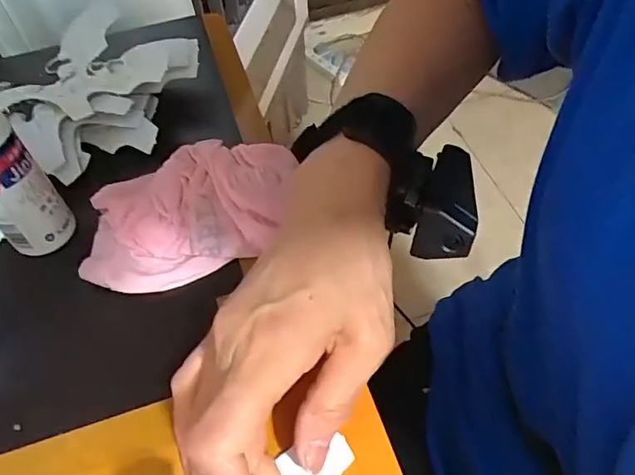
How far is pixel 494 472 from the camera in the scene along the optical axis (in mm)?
351

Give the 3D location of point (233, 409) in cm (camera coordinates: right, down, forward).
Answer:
(-3.0, 6.1, 17.9)

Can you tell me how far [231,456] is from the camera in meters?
0.174

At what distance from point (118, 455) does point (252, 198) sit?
0.502 ft

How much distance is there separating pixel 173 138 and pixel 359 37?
1.453 metres

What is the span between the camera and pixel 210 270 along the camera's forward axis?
30.1 cm

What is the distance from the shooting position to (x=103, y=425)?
0.251 metres

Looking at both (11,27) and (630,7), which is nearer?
(630,7)

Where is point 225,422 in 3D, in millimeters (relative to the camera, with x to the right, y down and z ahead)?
(-32, 64, 177)

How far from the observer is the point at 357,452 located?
0.236 m

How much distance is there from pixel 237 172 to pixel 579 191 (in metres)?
0.197

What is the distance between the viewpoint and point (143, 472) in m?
0.237

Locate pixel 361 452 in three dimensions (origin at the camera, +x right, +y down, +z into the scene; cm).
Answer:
(2.0, 10.0, 23.6)

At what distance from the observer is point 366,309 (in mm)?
210

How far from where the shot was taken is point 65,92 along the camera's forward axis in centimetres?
35.0

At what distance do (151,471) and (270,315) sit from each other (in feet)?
0.349

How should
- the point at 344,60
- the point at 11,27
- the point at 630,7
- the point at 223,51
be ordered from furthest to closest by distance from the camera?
1. the point at 344,60
2. the point at 11,27
3. the point at 223,51
4. the point at 630,7

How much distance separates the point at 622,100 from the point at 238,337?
0.583 feet

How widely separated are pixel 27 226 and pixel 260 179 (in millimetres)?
138

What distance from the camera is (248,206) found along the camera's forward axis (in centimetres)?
30.4

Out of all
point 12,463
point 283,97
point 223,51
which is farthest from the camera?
point 283,97

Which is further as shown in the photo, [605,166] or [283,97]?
[283,97]
